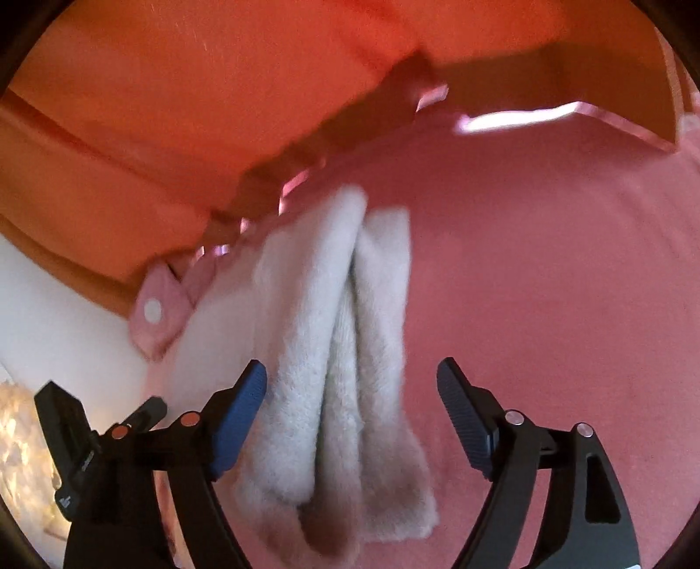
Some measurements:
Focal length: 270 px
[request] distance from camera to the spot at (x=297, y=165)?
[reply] Approx. 310 mm
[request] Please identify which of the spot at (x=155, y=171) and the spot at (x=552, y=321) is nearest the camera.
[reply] The spot at (x=552, y=321)
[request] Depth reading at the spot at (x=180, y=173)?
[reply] Approx. 292 mm
